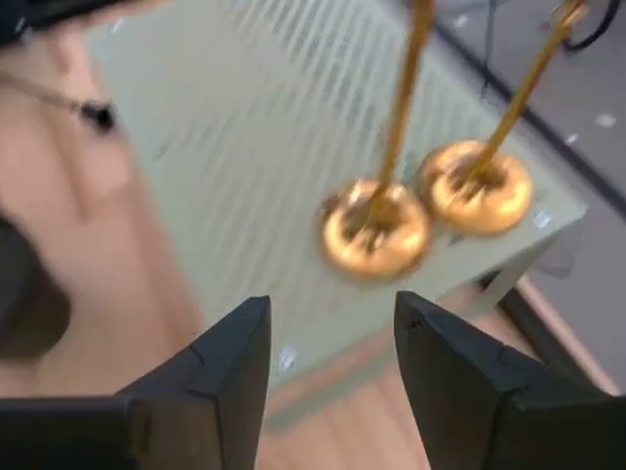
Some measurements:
please estimate depth for the spot at (x=20, y=166)
I need it in centimeters.
46.1
Estimate the real-world distance between the spot at (x=587, y=30) and the spot at (x=158, y=24). I need it in centimeters.
199.1
Estimate the real-world distance between the spot at (x=277, y=81) and the spot at (x=382, y=307). I need it in centimeters.
18.4
In this image, which is closer: the spot at (x=587, y=30) or the spot at (x=86, y=158)?
spot at (x=86, y=158)
Relative to the spot at (x=158, y=24), how far back does the spot at (x=566, y=297) sit? I need it in centimeters.
91.4
Who is nearer to the camera, the spot at (x=382, y=307) or the spot at (x=277, y=81)?
spot at (x=382, y=307)
Tell me how far it is between the spot at (x=86, y=158) and the spot at (x=20, y=166). I need it in centimeters.
7.5
